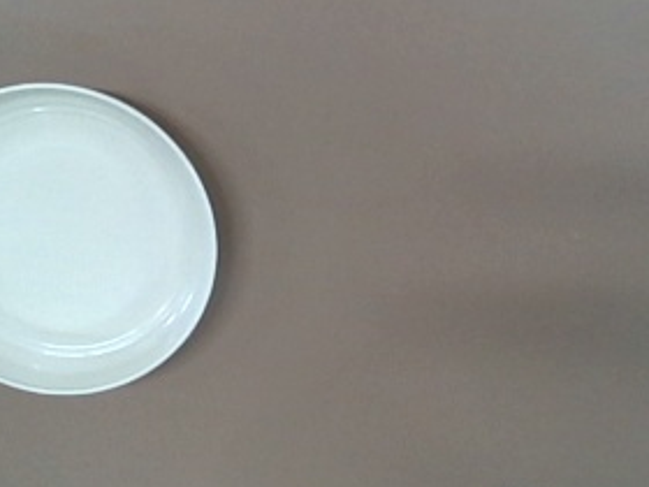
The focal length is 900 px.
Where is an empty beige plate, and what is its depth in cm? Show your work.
Location: (52, 237)
Opposite edges: (54, 84), (54, 395)
Span in pixels = 395 - 84 = 311 px
Actual span: about 20.1 cm
Depth = focal length * actual span / span in pixels = 900 * 20.1 / 311 = 58.2 cm
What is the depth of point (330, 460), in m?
0.609
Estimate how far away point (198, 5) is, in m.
0.535
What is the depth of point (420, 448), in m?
0.606
